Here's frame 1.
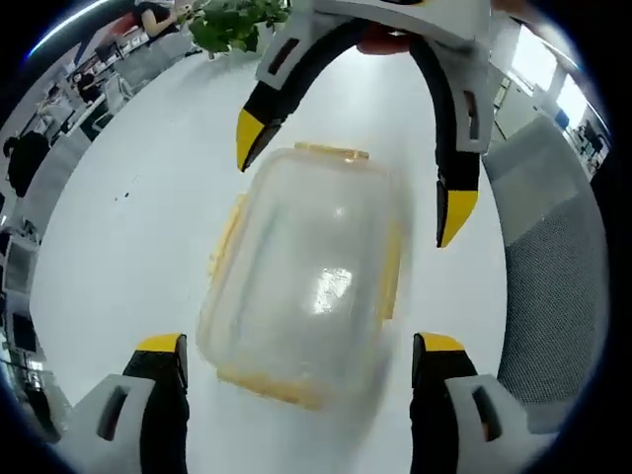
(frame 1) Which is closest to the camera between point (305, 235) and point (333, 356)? Point (333, 356).
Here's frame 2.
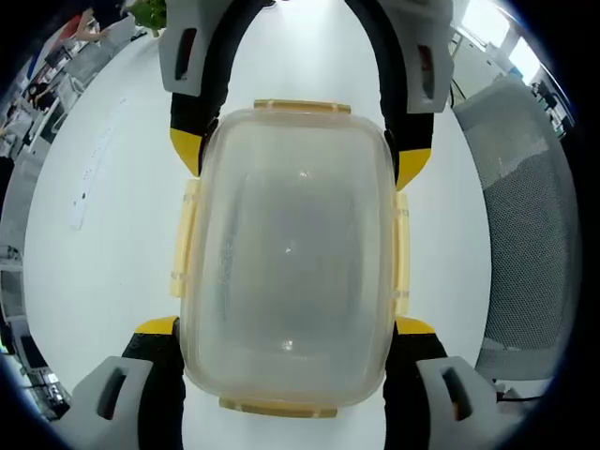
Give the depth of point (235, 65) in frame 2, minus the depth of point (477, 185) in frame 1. 13 cm.
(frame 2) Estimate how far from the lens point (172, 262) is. 16 cm.
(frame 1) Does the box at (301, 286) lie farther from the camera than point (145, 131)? No.
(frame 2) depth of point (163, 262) 16 cm.
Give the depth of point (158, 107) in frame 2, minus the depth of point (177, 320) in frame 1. 3 cm.
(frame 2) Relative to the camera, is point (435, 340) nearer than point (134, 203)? Yes.
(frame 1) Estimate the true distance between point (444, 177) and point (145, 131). 60 cm.
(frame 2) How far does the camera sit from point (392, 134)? 9 cm.
